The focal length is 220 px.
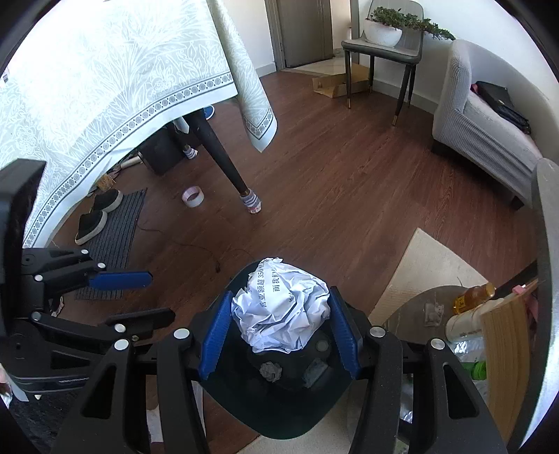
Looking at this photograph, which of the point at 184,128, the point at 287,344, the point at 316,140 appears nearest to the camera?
the point at 287,344

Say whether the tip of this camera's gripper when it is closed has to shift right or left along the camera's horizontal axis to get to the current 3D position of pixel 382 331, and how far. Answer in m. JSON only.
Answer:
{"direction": "right", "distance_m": 0.041}

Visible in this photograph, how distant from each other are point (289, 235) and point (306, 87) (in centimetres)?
129.3

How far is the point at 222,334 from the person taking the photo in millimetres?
94

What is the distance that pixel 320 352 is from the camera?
476mm

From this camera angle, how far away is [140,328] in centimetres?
11.1

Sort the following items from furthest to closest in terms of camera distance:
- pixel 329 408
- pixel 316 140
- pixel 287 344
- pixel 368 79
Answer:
pixel 368 79
pixel 316 140
pixel 329 408
pixel 287 344

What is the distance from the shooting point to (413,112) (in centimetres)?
104.6

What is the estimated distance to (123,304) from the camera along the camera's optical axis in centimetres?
60.9

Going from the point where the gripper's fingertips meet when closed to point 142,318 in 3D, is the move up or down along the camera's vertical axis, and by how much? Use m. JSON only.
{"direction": "down", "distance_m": 0.020}

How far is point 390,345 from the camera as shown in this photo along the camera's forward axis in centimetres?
6.6

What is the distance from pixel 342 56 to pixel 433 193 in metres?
2.458

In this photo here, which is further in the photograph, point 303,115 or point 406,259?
point 303,115

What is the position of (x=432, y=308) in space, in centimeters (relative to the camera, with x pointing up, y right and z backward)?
(-16.4, 34.4, -36.9)

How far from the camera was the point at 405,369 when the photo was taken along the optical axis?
2.41 inches

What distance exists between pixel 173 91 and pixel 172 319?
0.344m

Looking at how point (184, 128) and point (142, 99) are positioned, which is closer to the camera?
point (142, 99)

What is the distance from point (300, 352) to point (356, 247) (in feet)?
1.140

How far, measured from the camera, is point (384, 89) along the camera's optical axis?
1171 mm

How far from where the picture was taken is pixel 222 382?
29.6cm

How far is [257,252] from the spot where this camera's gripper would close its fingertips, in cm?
53.6

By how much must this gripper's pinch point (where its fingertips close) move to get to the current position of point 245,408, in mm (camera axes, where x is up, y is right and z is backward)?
(-230, -53, -120)

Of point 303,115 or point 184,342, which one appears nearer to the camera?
point 184,342

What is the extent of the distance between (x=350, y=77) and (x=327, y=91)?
272 mm

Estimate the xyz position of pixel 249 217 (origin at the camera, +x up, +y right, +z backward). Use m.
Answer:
(0.061, -0.102, -0.735)

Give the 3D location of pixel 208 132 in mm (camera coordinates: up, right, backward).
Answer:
(253, -175, -465)

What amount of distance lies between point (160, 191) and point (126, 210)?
213 mm
